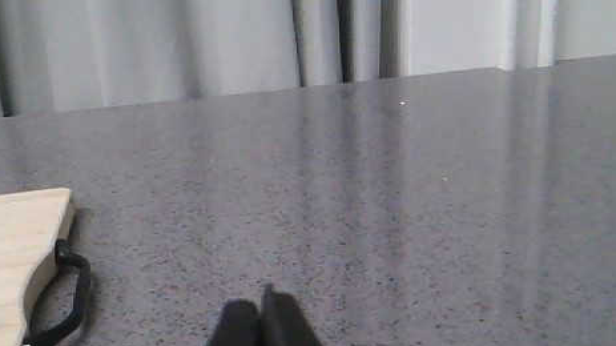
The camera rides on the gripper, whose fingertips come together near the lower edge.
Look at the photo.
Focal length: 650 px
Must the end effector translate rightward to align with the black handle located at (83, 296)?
No

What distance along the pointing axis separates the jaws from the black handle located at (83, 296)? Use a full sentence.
The forward distance from the fingertips along the approach axis to the black handle located at (83, 296) is 19.0 cm.

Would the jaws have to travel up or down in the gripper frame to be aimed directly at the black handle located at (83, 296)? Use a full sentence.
In the end effector's frame, the vertical direction toward the black handle located at (83, 296) is down.

